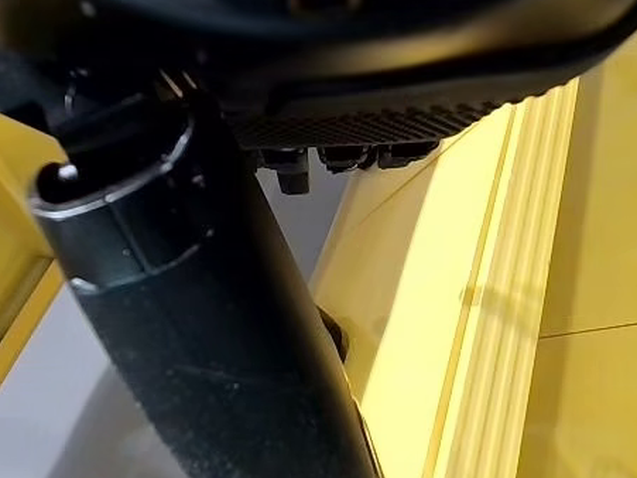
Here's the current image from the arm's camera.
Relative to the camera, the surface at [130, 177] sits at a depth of 5.2 centimetres.
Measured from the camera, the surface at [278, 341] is 6.5 centimetres away.
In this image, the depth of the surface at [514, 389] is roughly 24.9 centimetres.
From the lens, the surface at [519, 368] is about 25.5 centimetres away.
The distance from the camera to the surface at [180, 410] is 6.3 centimetres.
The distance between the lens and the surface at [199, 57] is 5.3 centimetres.
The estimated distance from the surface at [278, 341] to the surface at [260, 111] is 3.5 centimetres.
